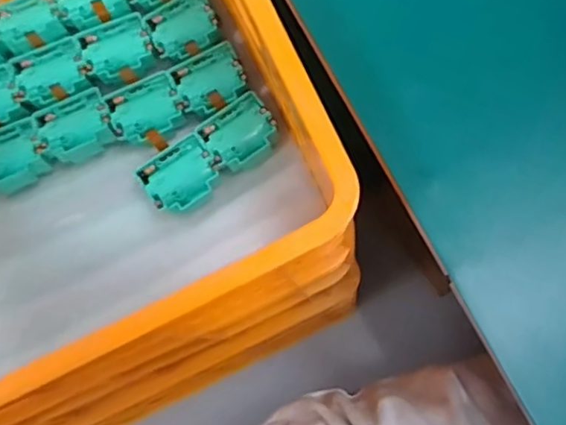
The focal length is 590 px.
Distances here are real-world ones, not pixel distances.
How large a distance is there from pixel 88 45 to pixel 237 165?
22.2 centimetres

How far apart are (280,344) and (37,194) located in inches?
23.95

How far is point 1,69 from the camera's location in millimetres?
685

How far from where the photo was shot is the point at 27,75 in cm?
67.7

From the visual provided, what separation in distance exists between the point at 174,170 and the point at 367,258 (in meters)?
0.56

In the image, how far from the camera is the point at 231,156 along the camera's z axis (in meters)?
0.61

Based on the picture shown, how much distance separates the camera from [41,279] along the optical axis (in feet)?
2.13

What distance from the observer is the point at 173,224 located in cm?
64.0

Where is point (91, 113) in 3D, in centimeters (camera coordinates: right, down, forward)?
(-19.9, -10.5, 65.9)

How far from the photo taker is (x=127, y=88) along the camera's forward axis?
2.171 feet

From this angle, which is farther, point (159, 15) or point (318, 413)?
point (159, 15)

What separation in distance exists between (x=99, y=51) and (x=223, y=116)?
16.2 centimetres

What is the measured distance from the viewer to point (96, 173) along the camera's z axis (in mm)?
675

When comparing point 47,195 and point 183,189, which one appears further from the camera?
point 47,195

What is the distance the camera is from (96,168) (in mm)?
676

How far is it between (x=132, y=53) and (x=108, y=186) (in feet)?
0.49

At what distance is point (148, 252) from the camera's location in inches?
25.07

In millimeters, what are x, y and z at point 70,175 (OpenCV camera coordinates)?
(-226, -40, 677)

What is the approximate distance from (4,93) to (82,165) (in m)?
0.11

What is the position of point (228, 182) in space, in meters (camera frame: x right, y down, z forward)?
(-0.055, -0.032, 0.637)
